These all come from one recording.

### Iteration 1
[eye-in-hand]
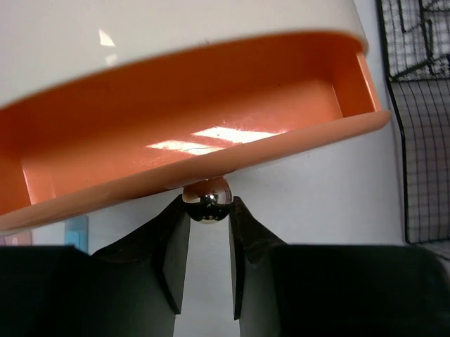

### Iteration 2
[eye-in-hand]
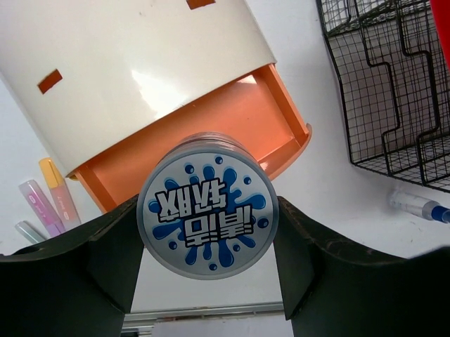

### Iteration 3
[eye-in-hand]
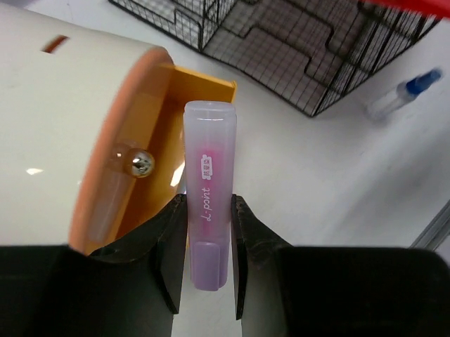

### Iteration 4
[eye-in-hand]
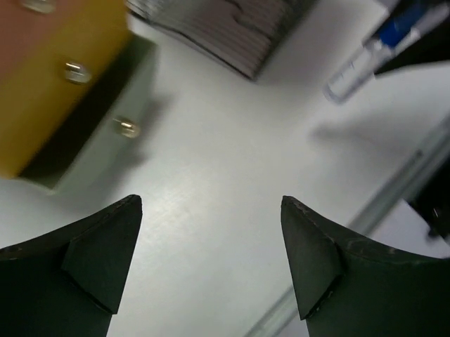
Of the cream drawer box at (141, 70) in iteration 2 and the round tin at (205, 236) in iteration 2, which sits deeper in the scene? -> The cream drawer box
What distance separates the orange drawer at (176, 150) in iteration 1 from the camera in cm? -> About 14.1 centimeters
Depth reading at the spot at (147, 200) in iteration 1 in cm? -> About 32.8 centimeters
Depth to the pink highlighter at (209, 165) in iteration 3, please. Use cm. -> About 13.0 centimeters
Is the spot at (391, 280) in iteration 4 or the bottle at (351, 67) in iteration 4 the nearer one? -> The spot at (391, 280) in iteration 4
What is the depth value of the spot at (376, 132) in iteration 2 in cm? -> About 46.8 centimeters
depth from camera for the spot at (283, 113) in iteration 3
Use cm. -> About 45.2 centimeters
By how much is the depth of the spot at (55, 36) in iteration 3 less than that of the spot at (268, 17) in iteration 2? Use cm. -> 23.0 centimeters
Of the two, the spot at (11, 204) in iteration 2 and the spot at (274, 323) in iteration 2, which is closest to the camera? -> The spot at (11, 204) in iteration 2
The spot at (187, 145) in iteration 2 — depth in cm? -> About 12.7 centimeters
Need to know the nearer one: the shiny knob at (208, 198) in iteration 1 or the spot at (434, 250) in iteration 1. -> The shiny knob at (208, 198) in iteration 1
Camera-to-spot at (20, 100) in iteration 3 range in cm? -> About 16.4 centimeters
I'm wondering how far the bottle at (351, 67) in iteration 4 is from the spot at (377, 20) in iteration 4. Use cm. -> About 34.8 centimeters
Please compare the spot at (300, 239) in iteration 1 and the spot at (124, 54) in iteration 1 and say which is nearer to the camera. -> The spot at (124, 54) in iteration 1
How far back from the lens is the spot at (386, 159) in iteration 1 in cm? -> About 35.7 centimeters
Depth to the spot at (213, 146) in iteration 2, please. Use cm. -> About 11.6 centimeters
